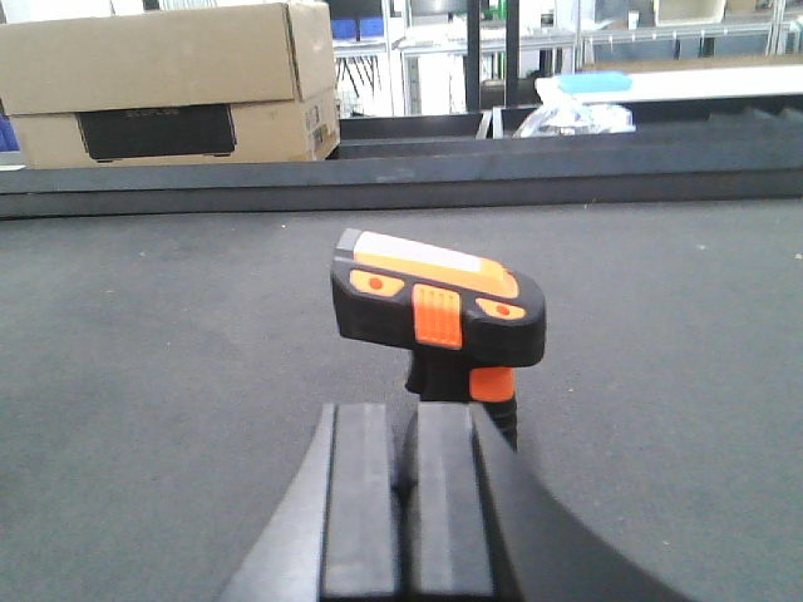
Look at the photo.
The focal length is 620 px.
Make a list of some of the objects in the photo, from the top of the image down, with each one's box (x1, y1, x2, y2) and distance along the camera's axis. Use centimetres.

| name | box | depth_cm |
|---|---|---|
| brown cardboard box | [0, 3, 339, 168] | 92.5 |
| clear plastic bag | [513, 95, 636, 138] | 163.9 |
| orange and black flashlight | [331, 230, 546, 445] | 26.8 |

